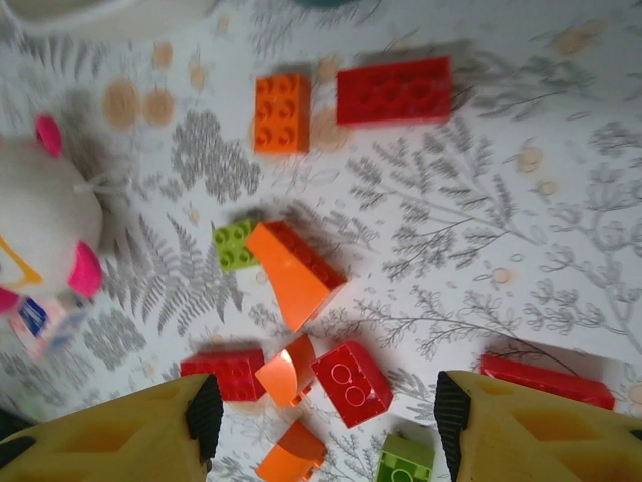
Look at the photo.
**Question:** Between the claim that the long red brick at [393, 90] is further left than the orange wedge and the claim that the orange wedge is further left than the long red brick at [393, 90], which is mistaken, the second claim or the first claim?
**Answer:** The first claim.

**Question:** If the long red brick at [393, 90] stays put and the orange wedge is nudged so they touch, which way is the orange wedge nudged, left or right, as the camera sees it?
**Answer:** Right.

